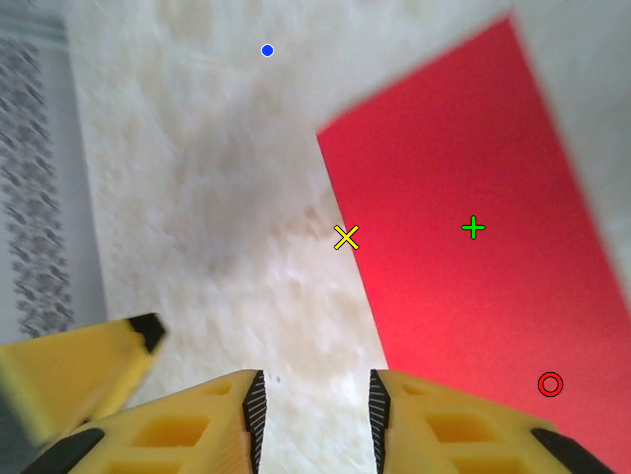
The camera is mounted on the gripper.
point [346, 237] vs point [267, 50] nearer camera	point [346, 237]
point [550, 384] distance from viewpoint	14 cm
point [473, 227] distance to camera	16 cm
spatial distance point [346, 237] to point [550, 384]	11 cm
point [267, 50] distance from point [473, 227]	17 cm
